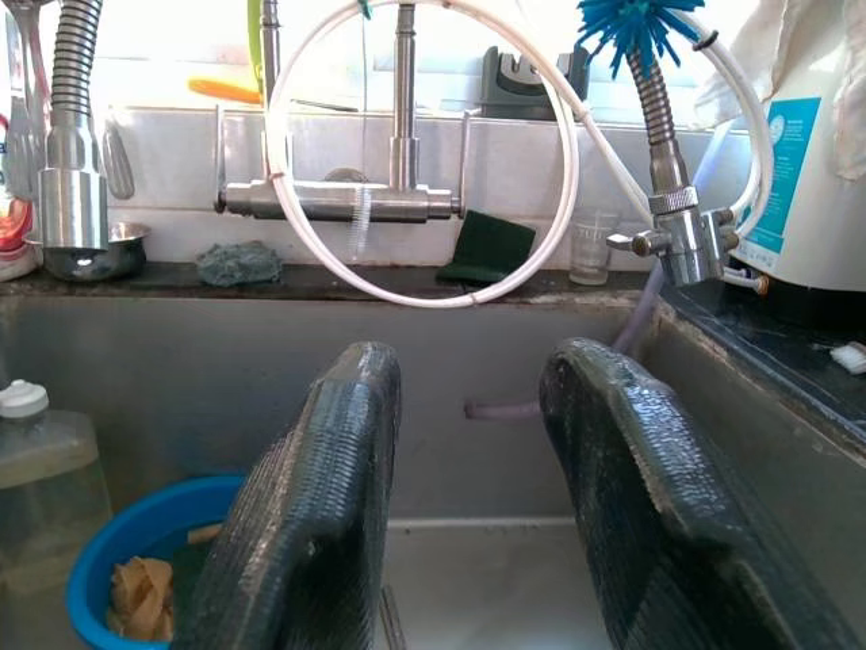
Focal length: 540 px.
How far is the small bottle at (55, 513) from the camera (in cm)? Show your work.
Physical size ≈ 13.9 cm
Opposite edges: (55, 410), (55, 587)
Size in pixels = 587 − 410 = 177 px
Distance from the camera = focal length × physical size ÷ size in pixels = 540 × 13.9 ÷ 177 = 42.4 cm
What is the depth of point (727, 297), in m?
0.421
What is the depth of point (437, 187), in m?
0.441
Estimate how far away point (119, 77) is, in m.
0.449
